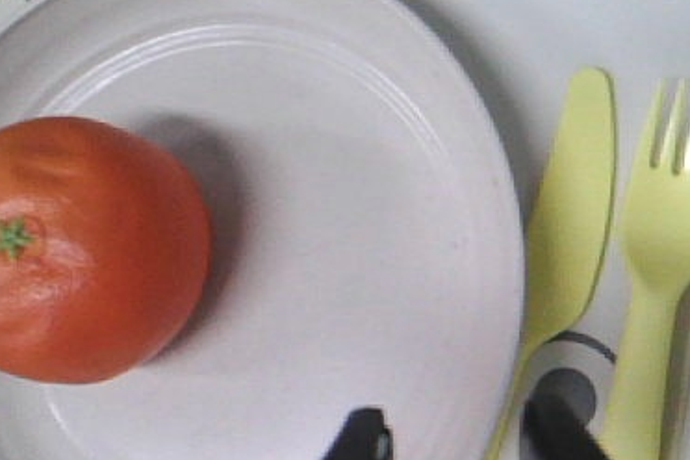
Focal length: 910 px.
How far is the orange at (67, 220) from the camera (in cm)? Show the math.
True size ≈ 6.8 cm
Endpoints: (67, 117), (67, 383)
Size in pixels = 383 − 117 = 266 px
Distance from the camera = focal length × true size ÷ size in pixels = 910 × 6.8 ÷ 266 = 23.3 cm
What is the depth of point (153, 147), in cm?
24.6
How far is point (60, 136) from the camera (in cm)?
23.0
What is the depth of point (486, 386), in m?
0.23
